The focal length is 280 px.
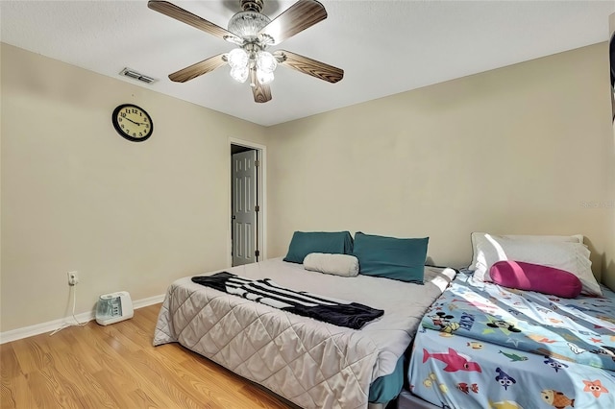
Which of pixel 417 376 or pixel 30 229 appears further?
pixel 30 229

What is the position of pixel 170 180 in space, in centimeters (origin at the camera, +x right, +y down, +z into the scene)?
(-162, -28, 333)

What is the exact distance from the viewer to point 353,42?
222cm

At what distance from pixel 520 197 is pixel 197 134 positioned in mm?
3571

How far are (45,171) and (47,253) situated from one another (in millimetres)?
724

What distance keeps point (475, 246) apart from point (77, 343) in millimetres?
3394

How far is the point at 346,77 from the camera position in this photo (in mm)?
2816

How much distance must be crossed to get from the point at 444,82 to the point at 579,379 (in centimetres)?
270

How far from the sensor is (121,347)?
2.20 metres

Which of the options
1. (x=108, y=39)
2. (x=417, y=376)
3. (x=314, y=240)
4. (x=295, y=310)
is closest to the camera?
(x=417, y=376)

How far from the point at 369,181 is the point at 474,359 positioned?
239 centimetres

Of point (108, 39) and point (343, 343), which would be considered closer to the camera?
point (343, 343)

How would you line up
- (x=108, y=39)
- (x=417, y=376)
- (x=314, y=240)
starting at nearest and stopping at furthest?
(x=417, y=376) → (x=108, y=39) → (x=314, y=240)

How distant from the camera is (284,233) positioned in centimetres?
425

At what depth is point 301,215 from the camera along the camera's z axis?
4051 millimetres

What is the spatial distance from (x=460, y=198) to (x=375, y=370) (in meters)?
2.14

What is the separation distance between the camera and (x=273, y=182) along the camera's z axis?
4398mm

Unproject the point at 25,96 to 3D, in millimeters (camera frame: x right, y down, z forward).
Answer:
(-2373, -910, 2369)

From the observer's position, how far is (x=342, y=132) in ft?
11.9

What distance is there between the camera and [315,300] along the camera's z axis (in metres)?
1.81

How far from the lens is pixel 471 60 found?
2490mm

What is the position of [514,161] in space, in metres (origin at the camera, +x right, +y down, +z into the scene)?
(1.87, -0.39, 2.54)

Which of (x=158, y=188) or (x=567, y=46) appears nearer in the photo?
(x=567, y=46)
